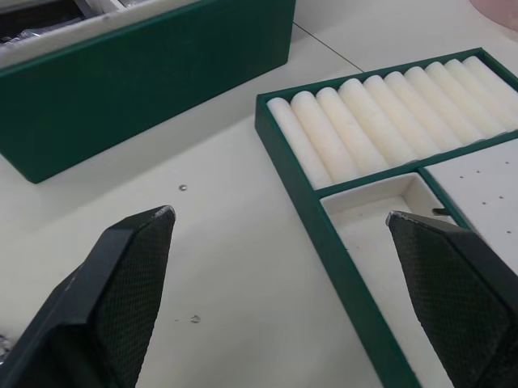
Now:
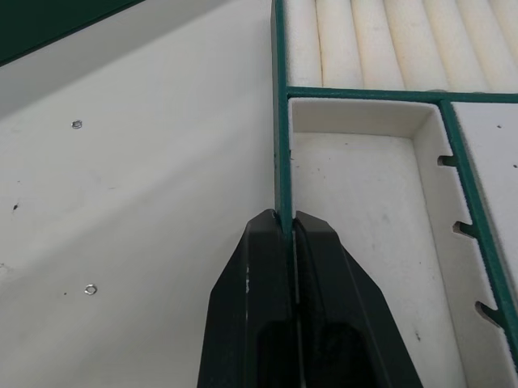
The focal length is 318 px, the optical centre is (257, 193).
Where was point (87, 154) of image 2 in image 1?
[190, 212]
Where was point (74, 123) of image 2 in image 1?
[181, 186]
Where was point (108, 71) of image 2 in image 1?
[205, 147]
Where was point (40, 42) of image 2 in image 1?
[156, 122]
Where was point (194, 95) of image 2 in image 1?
[272, 170]
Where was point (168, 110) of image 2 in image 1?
[252, 181]
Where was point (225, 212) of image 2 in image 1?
[296, 267]
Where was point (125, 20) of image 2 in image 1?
[218, 106]
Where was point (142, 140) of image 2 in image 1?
[232, 204]
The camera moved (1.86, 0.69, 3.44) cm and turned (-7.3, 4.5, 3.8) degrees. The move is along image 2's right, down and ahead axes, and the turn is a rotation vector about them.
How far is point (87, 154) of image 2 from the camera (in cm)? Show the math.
Same point in image 1: (190, 212)
Lens distortion: small
Without the rotation = (190, 212) rotated by (7.3, -4.5, -3.8) degrees = (164, 177)
Disparity in x = 164 − 87 = 77 px
Pixels from centre = 164 − 257 = -93 px
Depth = (focal length × move right − pixels from centre × move ahead) ÷ disparity = (318 × 1.86 − (-93) × 3.44) ÷ 77 = (591.48 − (-319.92)) ÷ 77 = 911.4 ÷ 77 = 11.8 cm
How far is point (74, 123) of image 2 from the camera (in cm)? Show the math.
Same point in image 1: (181, 186)
Lens distortion: small
Without the rotation = (181, 186) rotated by (7.3, -4.5, -3.8) degrees = (151, 151)
Disparity in x = 151 − 74 = 77 px
Pixels from centre = 151 − 257 = -106 px
Depth = (focal length × move right − pixels from centre × move ahead) ÷ disparity = (318 × 1.86 − (-106) × 3.44) ÷ 77 = (591.48 − (-364.64)) ÷ 77 = 956.12 ÷ 77 = 12.4 cm
